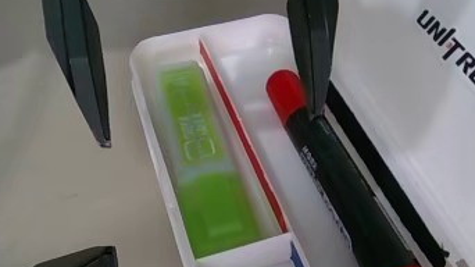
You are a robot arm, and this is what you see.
Q1. What's the lime-green marker's width in centimeters?
A1. Probably around 2.4 centimetres.

Q2. Distance of the lime-green marker from the lens in centimeters?
A2. 21.2 centimetres or so.

